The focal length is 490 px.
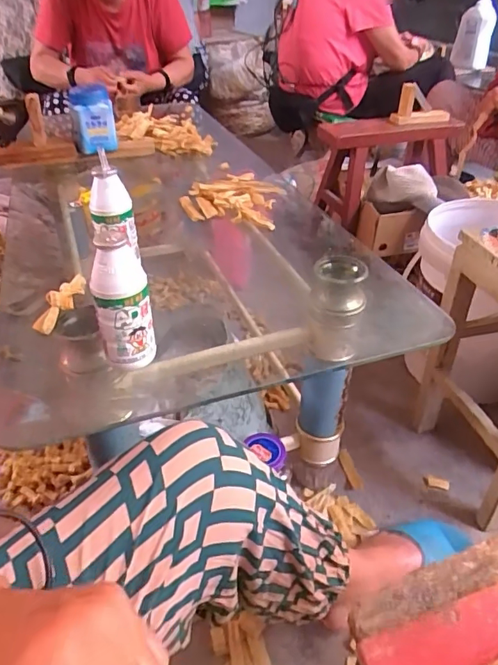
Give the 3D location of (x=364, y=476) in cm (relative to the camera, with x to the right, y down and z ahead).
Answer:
(21.8, 27.3, 95.3)

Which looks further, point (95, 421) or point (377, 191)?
point (377, 191)

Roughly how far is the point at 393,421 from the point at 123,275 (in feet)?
2.53

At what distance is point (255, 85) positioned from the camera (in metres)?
2.17

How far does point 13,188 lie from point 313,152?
1175mm

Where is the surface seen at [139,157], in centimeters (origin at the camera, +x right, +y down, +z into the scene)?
(-24.0, -38.0, 105.6)

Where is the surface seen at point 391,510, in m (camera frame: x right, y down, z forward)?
(0.247, 0.308, 0.877)

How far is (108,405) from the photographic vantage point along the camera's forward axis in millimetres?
460

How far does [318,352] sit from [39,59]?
124.8cm

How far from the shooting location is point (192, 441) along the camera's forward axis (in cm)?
46.0

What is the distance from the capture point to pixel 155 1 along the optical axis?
1359mm

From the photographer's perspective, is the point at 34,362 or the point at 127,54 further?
the point at 127,54

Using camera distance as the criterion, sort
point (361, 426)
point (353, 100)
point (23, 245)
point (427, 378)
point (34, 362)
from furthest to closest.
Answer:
1. point (353, 100)
2. point (23, 245)
3. point (34, 362)
4. point (361, 426)
5. point (427, 378)

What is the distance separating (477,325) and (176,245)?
77.0 centimetres

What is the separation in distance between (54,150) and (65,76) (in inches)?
20.95

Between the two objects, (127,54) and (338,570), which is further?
(127,54)

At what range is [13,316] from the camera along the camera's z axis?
1.25 metres

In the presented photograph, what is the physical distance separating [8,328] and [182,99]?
81.0 centimetres

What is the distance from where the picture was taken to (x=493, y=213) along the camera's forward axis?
3.430 ft

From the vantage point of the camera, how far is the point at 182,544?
42.4cm

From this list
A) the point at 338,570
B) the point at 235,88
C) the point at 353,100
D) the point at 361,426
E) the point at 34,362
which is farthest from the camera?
the point at 235,88

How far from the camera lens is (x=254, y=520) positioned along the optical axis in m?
0.47

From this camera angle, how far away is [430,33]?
7.236ft
